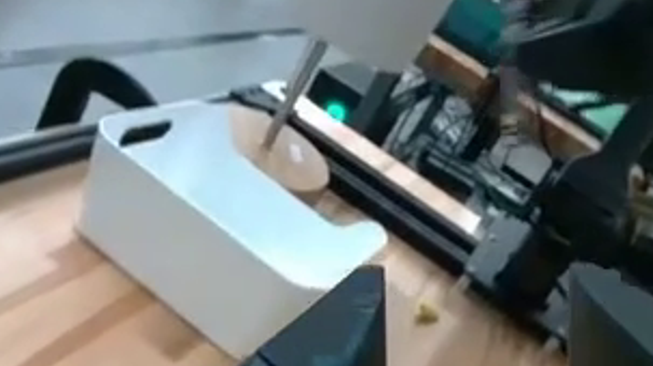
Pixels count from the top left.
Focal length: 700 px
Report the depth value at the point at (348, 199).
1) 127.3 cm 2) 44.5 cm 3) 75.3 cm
3
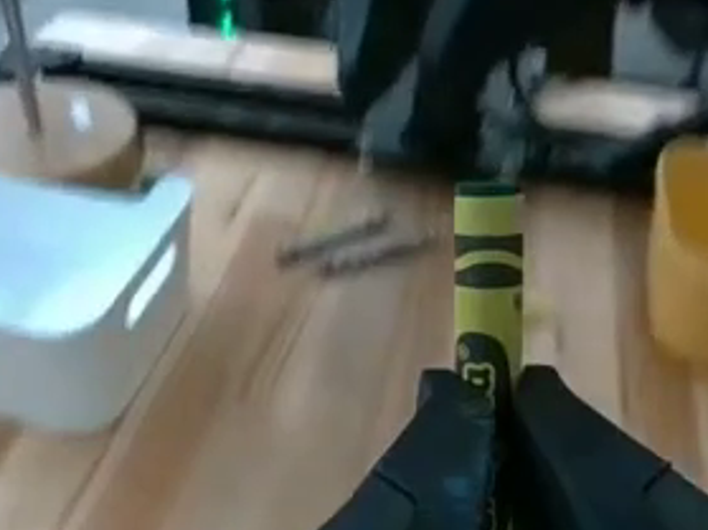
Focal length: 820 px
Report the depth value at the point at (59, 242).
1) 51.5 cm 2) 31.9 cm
1
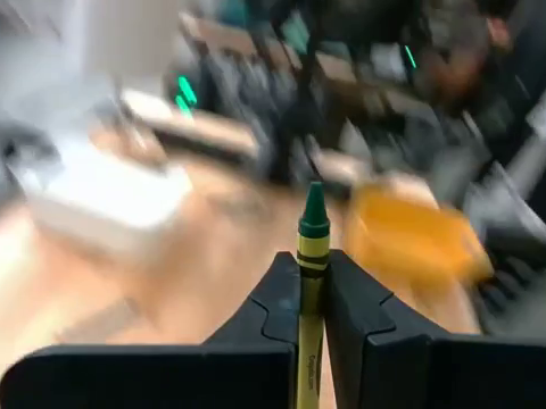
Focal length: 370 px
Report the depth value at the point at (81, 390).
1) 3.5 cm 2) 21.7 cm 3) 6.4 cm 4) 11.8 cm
1
